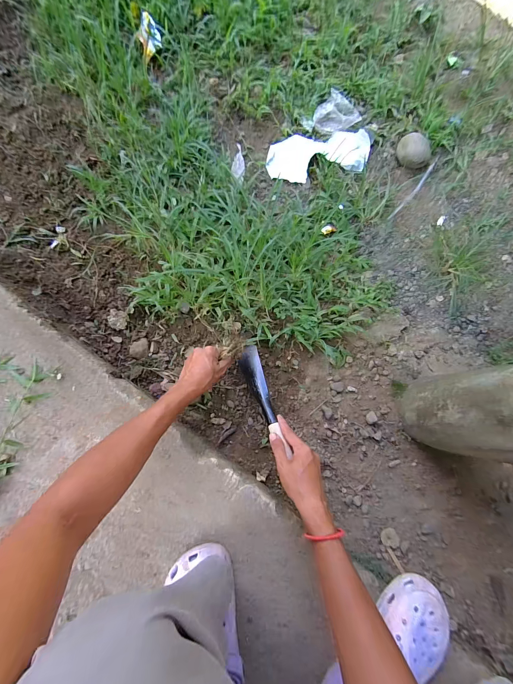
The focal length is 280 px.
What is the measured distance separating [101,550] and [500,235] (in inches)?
43.76

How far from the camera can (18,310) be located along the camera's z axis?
1.711 feet

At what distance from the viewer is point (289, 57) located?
79.0cm

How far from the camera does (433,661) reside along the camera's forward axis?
1.377ft

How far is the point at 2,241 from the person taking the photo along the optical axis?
615 mm

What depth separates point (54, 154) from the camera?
671mm

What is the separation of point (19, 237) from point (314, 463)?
2.472ft

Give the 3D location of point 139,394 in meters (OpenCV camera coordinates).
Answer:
(-0.211, 0.094, 0.514)

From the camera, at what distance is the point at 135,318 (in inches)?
23.91

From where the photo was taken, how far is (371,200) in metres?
0.717

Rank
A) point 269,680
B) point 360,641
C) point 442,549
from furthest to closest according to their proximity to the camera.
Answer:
1. point 442,549
2. point 269,680
3. point 360,641

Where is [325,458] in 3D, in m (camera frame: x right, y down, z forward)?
(0.141, 0.239, 0.580)

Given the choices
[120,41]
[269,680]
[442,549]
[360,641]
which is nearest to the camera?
[360,641]

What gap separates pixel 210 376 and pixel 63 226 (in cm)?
49.7

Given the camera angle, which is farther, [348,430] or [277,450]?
[348,430]

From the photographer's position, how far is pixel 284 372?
61.2 centimetres

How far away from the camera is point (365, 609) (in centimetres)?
32.5

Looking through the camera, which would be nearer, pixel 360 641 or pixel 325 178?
pixel 360 641

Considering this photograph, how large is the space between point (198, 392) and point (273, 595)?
347 mm

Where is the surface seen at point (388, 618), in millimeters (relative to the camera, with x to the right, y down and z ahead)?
(198, 414, 426)

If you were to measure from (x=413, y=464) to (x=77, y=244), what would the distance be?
863mm

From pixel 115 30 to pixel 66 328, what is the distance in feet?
2.448
